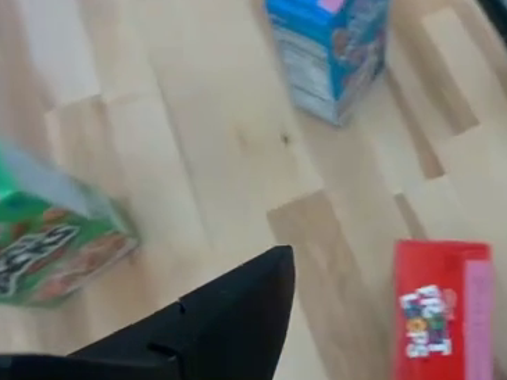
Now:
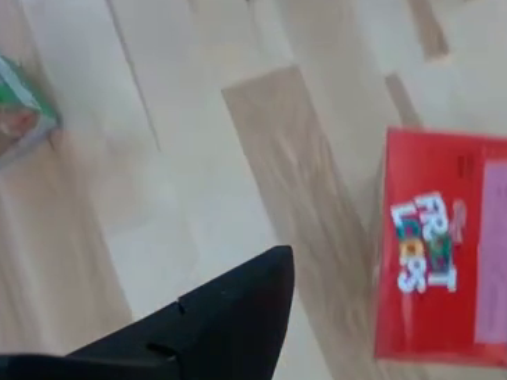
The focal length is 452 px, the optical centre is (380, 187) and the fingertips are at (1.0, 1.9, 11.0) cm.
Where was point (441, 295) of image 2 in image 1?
[439, 358]
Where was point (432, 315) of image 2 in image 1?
[433, 374]
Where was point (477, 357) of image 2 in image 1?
out of view
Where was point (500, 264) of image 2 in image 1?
[482, 333]
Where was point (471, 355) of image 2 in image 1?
out of view
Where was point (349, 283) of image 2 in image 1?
[370, 369]
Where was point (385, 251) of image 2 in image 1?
[397, 329]
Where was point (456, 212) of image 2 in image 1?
[447, 297]
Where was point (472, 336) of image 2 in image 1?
out of view
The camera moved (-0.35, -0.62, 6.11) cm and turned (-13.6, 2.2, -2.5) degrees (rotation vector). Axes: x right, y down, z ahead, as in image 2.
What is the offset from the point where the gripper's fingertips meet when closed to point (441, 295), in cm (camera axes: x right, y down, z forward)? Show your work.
Match in image 1: (439, 358)
Lens distortion: small
Without the rotation = (439, 358) rotated by (13.6, -2.2, 2.5) degrees = (414, 245)
Disparity in y = 245 - 295 = -50 px
Pixels from centre = 245 - 187 = 58 px
Depth = (focal length × move down - pixels from centre × move ahead) / disparity = (452 × (-0.62) - 58 × 6.11) / (-50) = (-280.24 - 354.38) / (-50) = -634.62 / (-50) = 12.7 cm
Right of the camera = (x - centre x) × depth / focal length = (441 - 380) × 12.7 / 452 = 1.7 cm
Down from the camera = (y - centre y) × depth / focal length = (295 - 187) × 12.7 / 452 = 3.0 cm
Offset = (right, down, depth) - fingertips = (1.7, 3.0, 12.7) - (1.0, 1.9, 11.0) = (0.7, 1.1, 1.7) cm
Between the fingers? maybe
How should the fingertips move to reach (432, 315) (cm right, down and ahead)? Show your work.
Match in image 1: (433, 374)
Lens distortion: small
Without the rotation = (433, 374) rotated by (13.6, -2.2, 2.5) degrees = (407, 259)
Disparity in y = 259 - 315 = -56 px
Pixels from centre = 259 - 187 = 72 px
Depth = (focal length × move down - pixels from centre × move ahead) / disparity = (452 × (-0.62) - 72 × 6.11) / (-56) = (-280.24 - 439.92) / (-56) = -720.16 / (-56) = 12.9 cm
Right of the camera = (x - centre x) × depth / focal length = (432 - 380) × 12.9 / 452 = 1.5 cm
Down from the camera = (y - centre y) × depth / focal length = (315 - 187) × 12.9 / 452 = 3.7 cm
Offset = (right, down, depth) - fingertips = (1.5, 3.7, 12.9) - (1.0, 1.9, 11.0) = (0.5, 1.8, 1.9) cm
Between the fingers? no
